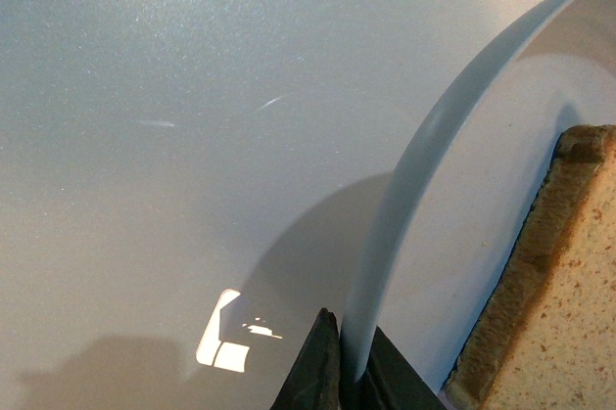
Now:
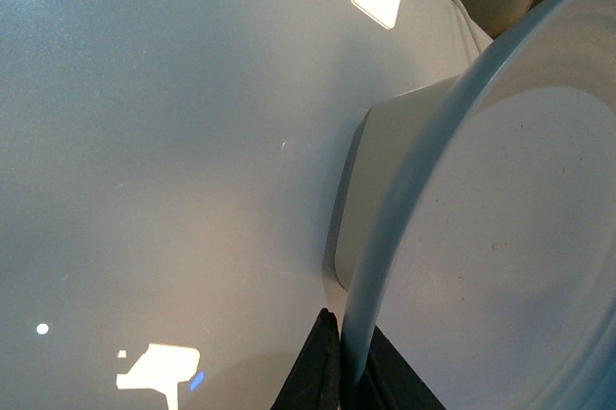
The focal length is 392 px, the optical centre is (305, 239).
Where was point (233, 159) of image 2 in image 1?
hidden
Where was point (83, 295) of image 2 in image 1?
hidden
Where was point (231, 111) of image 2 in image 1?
hidden
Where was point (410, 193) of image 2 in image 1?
moved
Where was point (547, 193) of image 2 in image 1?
out of view
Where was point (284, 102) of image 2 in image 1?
hidden
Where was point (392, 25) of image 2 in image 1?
out of view
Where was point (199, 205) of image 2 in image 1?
hidden
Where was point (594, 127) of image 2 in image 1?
out of view
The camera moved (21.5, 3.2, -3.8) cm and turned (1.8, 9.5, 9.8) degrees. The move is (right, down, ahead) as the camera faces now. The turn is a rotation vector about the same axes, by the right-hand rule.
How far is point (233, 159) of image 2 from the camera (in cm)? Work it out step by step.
Same point in image 1: hidden, so can't triangulate
Depth by eye ≈ 39.9 cm
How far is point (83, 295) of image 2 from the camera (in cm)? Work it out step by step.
Same point in image 1: hidden, so can't triangulate
Depth by eye ≈ 32.8 cm
